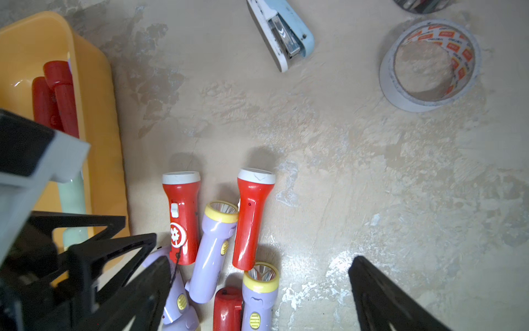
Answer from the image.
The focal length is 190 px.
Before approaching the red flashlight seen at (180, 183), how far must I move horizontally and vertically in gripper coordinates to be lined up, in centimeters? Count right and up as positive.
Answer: -10.8, -4.2
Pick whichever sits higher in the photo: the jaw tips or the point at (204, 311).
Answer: the jaw tips
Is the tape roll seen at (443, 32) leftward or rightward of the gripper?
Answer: right
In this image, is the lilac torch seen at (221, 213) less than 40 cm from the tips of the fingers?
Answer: yes
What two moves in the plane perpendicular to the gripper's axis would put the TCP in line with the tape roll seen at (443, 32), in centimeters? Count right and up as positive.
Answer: 20.8, 11.9
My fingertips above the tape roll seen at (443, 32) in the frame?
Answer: no
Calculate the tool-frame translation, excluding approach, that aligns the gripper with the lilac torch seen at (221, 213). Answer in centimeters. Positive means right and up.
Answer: -5.2, -6.8
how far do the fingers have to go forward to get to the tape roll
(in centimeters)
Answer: 19.4
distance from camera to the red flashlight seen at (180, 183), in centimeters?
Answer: 24.4
